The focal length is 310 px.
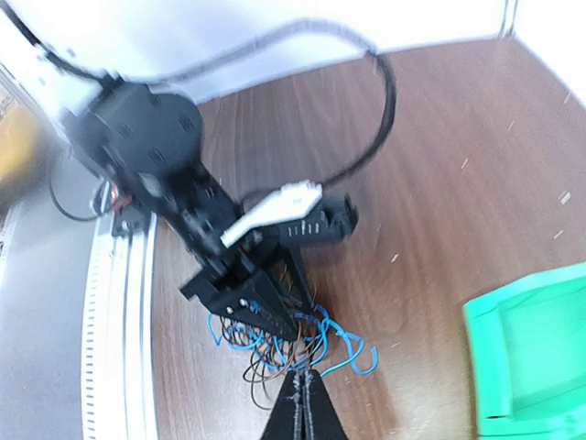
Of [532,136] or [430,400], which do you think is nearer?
[430,400]

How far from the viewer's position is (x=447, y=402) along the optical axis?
22.5 cm

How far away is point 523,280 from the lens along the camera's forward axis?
19.3 cm

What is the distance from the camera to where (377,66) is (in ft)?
1.507

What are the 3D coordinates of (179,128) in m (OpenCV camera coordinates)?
(-0.070, -0.053, 0.172)

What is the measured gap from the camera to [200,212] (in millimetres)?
232

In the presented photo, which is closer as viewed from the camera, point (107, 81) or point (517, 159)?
point (107, 81)

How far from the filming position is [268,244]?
0.247m

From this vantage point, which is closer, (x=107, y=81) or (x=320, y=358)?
(x=107, y=81)

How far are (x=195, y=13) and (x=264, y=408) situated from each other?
0.565m

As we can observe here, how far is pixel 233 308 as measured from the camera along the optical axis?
0.245 m

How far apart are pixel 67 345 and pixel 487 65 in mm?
794

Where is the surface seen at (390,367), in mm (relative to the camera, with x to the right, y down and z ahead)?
(86, 137, 256)

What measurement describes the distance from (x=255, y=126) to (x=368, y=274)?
10.98 inches

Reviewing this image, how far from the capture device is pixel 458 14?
0.470 meters

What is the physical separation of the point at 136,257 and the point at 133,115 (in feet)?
0.909

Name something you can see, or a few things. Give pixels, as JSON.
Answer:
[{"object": "cables", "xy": [320, 341]}]

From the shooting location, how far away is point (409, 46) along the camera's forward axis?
47.7 centimetres
